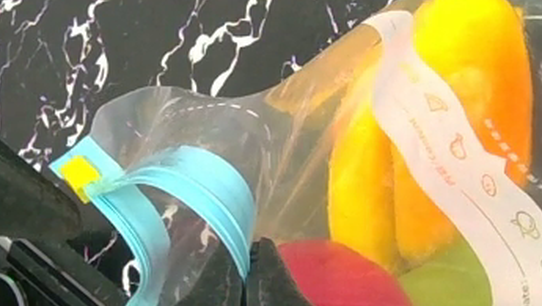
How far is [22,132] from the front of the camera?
543 millimetres

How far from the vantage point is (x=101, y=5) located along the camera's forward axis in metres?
0.497

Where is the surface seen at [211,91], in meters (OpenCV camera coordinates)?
(-0.040, -0.040, 0.450)

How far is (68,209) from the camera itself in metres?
0.215

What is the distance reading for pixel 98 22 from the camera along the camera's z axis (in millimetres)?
499

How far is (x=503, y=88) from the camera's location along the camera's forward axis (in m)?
0.272

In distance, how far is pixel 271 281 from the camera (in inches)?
4.50

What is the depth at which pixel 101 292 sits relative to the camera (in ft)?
1.660

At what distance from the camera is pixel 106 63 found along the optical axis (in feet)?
1.629

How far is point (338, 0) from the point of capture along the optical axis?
40.5 cm
